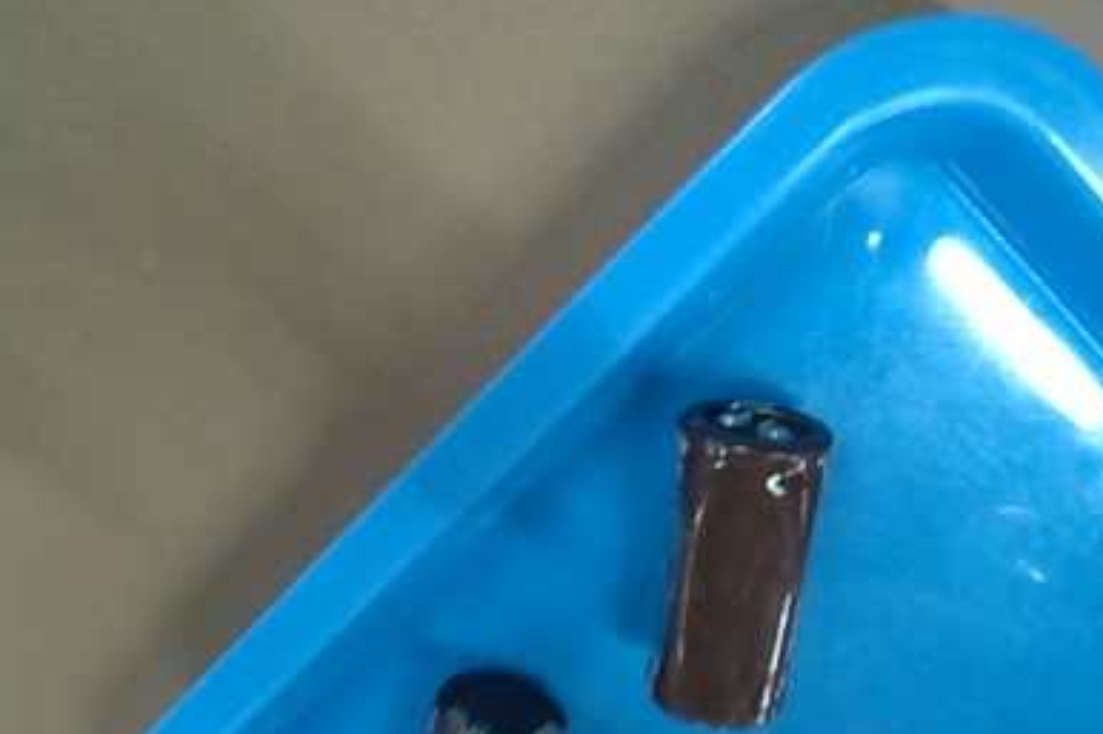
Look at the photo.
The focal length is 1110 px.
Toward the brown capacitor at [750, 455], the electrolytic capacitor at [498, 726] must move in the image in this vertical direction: up.
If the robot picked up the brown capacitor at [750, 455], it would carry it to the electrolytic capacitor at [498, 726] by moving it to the left in the frame.
